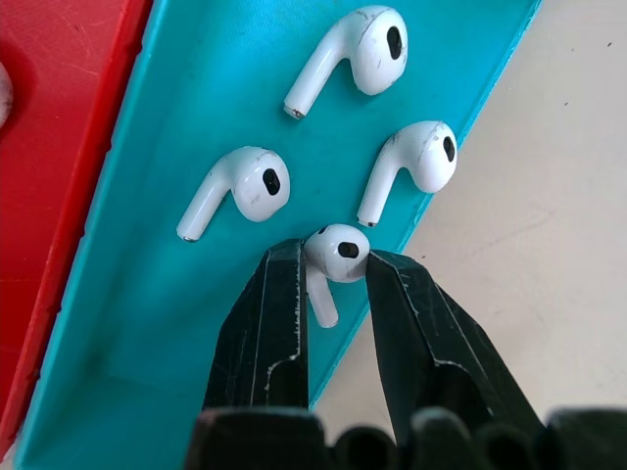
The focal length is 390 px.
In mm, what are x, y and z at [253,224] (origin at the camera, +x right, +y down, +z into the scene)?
(-14, -2, 100)

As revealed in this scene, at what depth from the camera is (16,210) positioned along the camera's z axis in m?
0.09

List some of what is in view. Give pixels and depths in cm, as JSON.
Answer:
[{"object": "teal tray", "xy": [148, 324], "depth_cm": 10.2}, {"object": "earbuds", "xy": [335, 253], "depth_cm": 9.2}]

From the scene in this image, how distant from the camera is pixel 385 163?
0.10 m

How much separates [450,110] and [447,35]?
0.02 meters

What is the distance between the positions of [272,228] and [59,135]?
0.05 meters

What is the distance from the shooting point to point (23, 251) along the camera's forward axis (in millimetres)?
90

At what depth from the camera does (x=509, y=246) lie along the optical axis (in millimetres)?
113

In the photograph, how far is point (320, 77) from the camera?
0.09 m

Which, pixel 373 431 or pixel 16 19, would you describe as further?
pixel 16 19

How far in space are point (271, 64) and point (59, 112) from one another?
0.154 ft

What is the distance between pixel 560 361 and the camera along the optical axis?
128 millimetres

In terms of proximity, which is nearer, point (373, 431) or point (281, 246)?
point (373, 431)

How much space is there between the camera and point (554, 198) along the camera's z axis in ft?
0.36

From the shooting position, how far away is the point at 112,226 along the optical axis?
7.5 centimetres

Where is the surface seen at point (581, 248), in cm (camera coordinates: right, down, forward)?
(8.2, 0.4, 11.6)

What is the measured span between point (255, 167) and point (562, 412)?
2.72 inches

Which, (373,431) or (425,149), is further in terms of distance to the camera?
(425,149)
